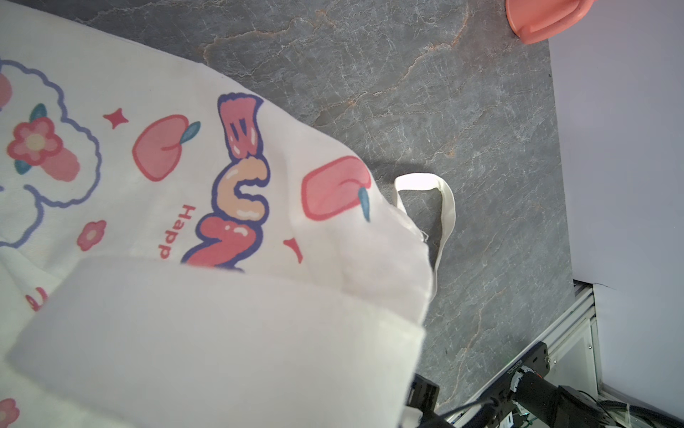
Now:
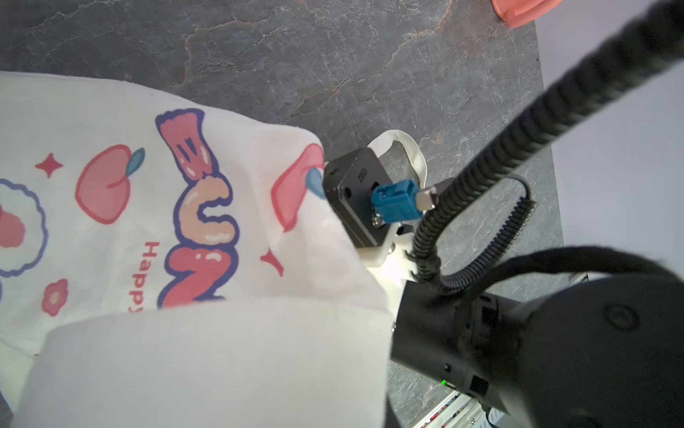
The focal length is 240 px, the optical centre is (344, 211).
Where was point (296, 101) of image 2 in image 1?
[313, 113]
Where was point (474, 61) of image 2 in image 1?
[488, 76]
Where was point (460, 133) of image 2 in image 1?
[473, 148]
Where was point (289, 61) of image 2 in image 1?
[307, 72]
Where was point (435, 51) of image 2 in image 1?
[451, 65]
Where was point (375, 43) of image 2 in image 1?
[392, 56]
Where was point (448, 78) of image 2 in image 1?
[462, 93]
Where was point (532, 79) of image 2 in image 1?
[544, 94]
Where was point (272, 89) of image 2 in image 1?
[289, 101]
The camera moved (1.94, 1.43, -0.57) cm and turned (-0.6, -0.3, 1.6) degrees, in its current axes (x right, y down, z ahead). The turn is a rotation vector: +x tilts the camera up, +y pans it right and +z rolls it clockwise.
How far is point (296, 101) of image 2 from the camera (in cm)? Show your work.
In image 1: (313, 113)
Lens distortion: small
Corrected for the turn = (313, 113) rotated by (0.6, 0.3, -1.6) degrees = (311, 111)
Parallax in x = 311 - 296 = 15 px
Pixels from centre = 311 - 344 = -33 px
Depth = (focal length × move right - pixels from centre × move ahead) / parallax = (240 × 1.94 - (-33) × (-0.57)) / 15 = (465.6 - 18.81) / 15 = 446.79 / 15 = 29.8 cm
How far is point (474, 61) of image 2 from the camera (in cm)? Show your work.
In image 1: (488, 76)
Lens distortion: small, but non-square pixels can throw off triangulation
Depth by eye ≈ 41.5 cm
